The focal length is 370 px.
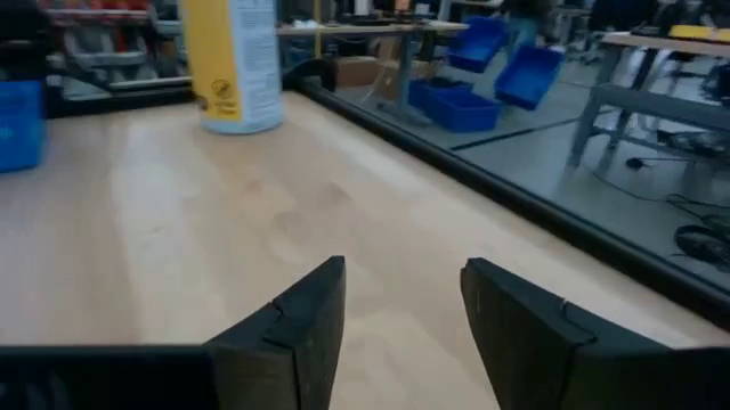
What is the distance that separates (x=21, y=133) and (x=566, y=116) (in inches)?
130.57

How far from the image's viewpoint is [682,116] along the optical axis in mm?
1751

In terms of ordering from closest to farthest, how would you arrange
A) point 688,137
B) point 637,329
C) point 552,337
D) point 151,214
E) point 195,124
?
point 552,337 < point 637,329 < point 151,214 < point 195,124 < point 688,137

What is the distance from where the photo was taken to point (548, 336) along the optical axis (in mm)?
65

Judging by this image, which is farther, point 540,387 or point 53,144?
point 53,144

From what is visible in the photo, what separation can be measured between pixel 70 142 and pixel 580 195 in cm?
214.7

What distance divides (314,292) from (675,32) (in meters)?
2.145

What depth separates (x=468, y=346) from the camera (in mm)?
224

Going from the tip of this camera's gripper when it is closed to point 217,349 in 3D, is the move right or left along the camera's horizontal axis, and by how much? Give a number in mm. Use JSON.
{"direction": "left", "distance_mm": 25}

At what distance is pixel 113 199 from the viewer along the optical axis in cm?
36.3

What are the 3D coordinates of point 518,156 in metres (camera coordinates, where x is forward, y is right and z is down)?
(2.394, 0.992, -0.333)

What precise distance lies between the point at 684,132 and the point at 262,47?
300.4 cm

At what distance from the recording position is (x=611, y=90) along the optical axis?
1.987m

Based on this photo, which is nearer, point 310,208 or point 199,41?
point 310,208

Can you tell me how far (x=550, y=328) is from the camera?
64mm

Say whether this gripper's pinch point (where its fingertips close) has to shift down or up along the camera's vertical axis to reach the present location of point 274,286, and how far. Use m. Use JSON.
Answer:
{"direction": "down", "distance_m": 0.037}

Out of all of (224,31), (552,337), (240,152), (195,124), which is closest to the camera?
(552,337)

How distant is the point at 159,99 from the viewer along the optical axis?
616mm

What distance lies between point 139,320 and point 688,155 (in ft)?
9.621

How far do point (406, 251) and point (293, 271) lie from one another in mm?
92

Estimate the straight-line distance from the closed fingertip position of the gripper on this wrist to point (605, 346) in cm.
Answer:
5.8

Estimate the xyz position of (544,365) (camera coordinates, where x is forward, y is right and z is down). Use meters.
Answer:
(0.066, 0.032, 0.028)

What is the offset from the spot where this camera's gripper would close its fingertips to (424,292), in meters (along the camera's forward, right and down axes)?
(0.155, 0.032, 0.041)

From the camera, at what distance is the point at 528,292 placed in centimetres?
8.0

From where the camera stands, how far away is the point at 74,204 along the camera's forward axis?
0.353 m

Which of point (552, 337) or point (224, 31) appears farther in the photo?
point (224, 31)

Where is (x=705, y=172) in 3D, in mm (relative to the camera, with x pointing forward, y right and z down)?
(2288, 2116, -222)
